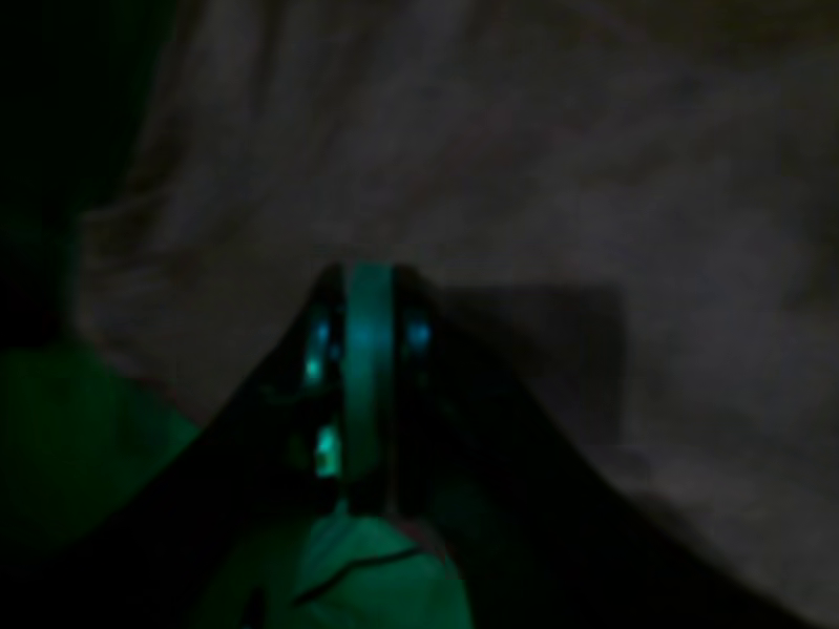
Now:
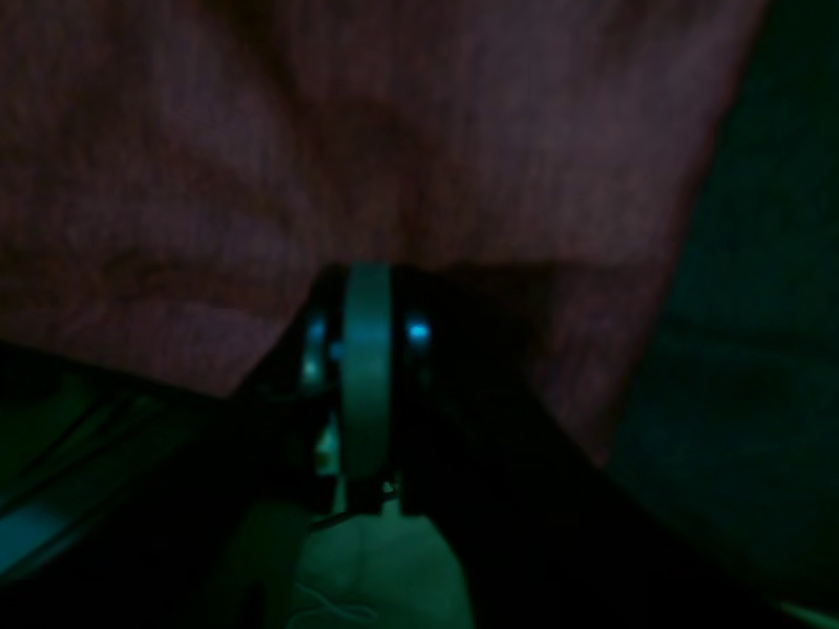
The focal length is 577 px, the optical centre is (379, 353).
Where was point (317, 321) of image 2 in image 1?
on the gripper
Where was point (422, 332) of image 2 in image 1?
on the gripper
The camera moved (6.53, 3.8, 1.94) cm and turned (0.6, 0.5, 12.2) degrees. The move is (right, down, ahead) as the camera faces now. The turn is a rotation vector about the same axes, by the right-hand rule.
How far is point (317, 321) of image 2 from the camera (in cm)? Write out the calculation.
Match in image 1: it moves with the camera, so can't triangulate
Depth: about 8.8 cm
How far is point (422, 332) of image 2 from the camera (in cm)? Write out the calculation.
Match in image 1: it moves with the camera, so can't triangulate
Depth: about 8.7 cm
